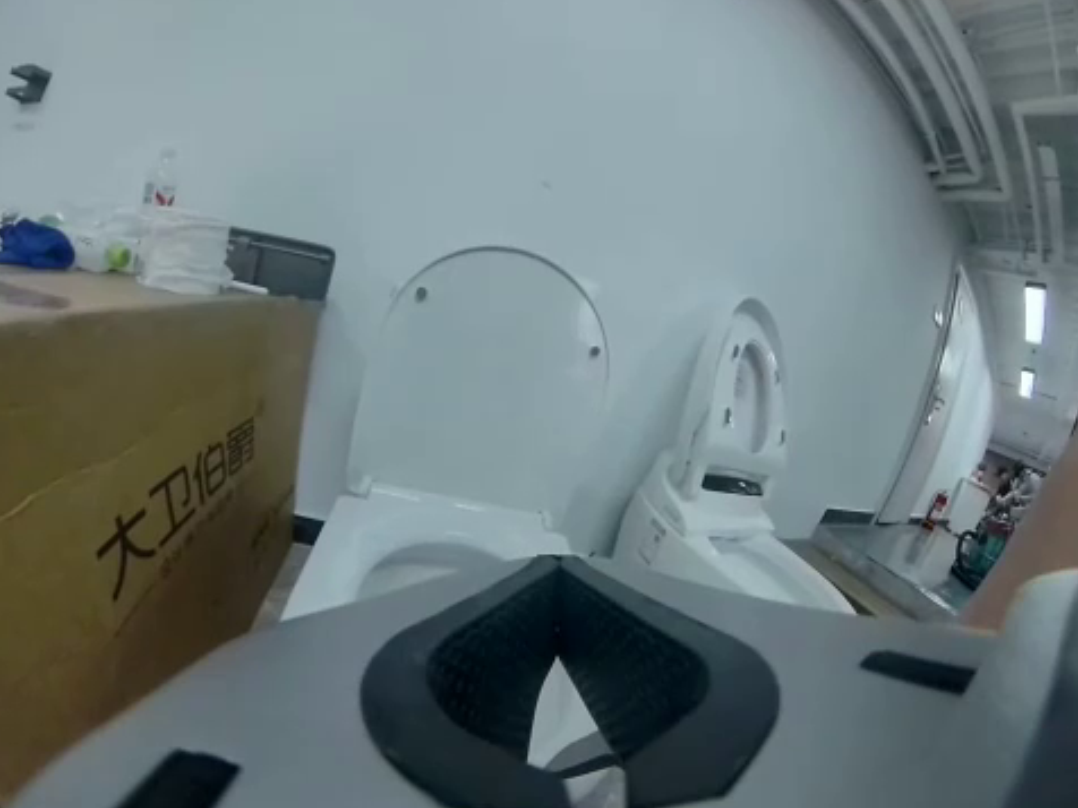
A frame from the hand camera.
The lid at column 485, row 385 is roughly thirty-six centimetres across.
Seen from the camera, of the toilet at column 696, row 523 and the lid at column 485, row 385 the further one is the toilet.
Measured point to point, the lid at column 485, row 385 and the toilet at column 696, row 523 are fifty-nine centimetres apart.
